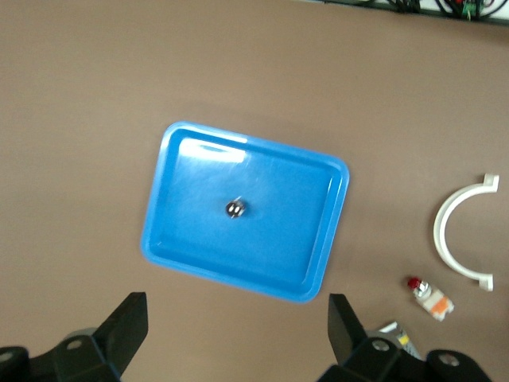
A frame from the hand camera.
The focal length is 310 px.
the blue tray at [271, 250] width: 33.4 cm.
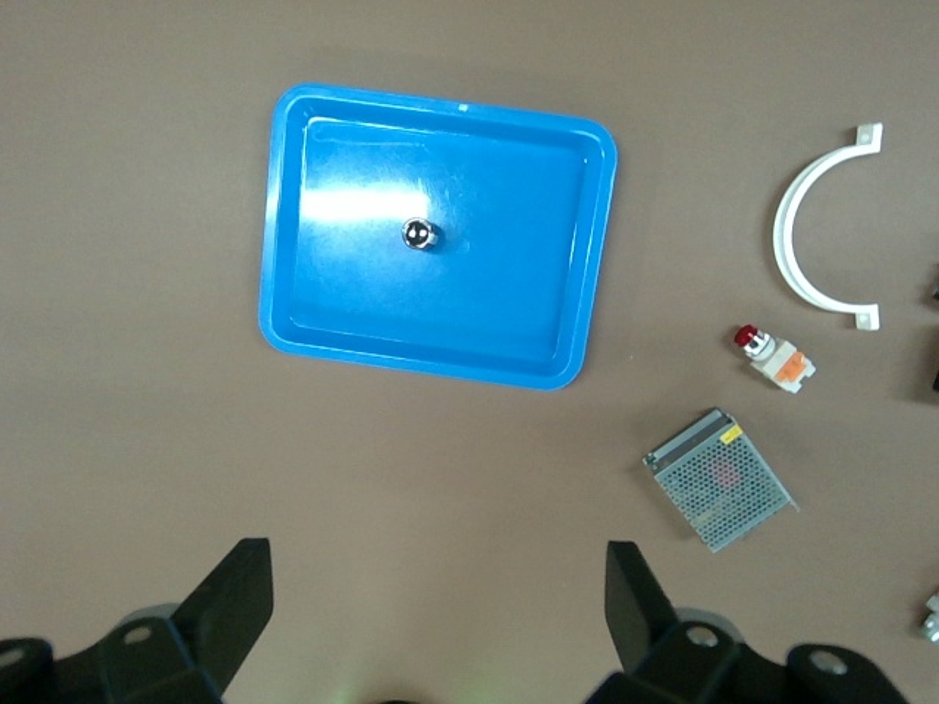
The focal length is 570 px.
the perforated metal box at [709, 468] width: 9.8 cm.
